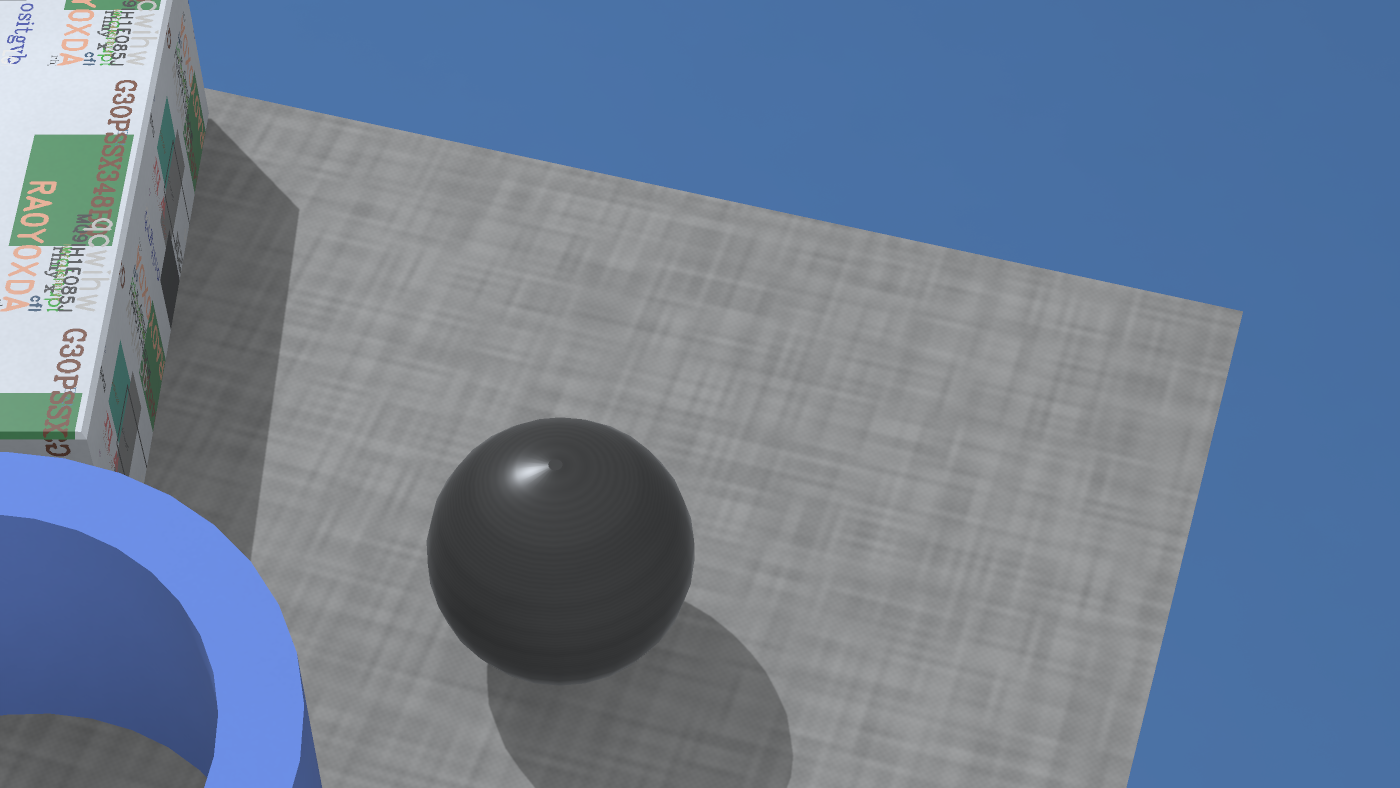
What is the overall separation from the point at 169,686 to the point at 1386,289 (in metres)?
1.07

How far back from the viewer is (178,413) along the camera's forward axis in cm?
45.8

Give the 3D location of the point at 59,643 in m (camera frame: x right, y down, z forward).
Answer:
(-0.093, 0.036, 0.404)

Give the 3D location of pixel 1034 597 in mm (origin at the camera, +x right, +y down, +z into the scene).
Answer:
(52, 32, 433)

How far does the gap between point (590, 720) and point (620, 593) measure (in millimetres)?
30

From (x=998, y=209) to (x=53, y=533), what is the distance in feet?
3.52

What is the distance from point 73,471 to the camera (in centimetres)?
38.8

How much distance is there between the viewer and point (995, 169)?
1.44m

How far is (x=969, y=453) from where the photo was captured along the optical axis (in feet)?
1.48

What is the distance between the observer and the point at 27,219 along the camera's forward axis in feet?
1.43

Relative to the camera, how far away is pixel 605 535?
0.40m

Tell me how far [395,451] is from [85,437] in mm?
62

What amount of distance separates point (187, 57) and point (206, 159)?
22 millimetres

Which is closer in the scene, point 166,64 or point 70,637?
point 70,637

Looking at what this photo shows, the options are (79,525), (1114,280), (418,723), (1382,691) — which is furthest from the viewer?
(1114,280)

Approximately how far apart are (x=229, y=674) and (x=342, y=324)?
117 millimetres

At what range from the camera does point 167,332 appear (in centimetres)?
46.7

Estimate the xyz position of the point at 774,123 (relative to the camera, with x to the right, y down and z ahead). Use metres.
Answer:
(0.039, -0.143, 1.465)

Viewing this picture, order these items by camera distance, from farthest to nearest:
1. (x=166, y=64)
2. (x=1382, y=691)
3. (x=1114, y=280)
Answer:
(x=1114, y=280), (x=1382, y=691), (x=166, y=64)

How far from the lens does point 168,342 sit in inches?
18.41

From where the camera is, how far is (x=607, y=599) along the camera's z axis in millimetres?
396

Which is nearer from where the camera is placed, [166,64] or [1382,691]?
[166,64]
